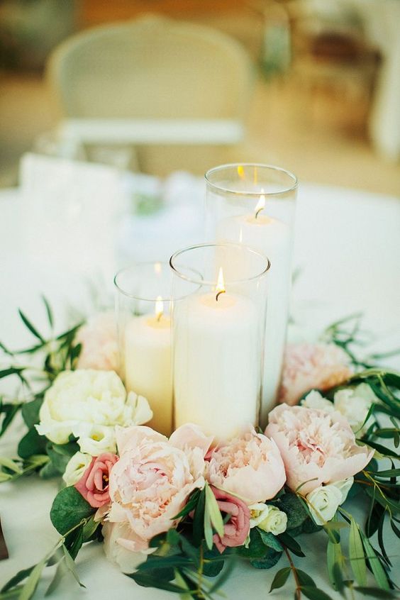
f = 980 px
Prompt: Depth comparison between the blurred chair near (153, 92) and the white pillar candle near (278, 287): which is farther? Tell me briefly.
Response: the blurred chair

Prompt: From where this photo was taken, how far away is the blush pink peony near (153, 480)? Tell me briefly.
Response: About 86.9 cm from the camera.

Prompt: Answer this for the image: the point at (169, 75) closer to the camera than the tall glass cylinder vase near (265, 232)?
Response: No

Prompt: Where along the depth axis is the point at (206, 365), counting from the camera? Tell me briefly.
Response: Roughly 90.2 cm from the viewpoint.

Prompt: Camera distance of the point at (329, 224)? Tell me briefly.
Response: The camera is 169.0 cm from the point at (329, 224).

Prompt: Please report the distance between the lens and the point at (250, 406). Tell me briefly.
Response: Its depth is about 93.4 cm.

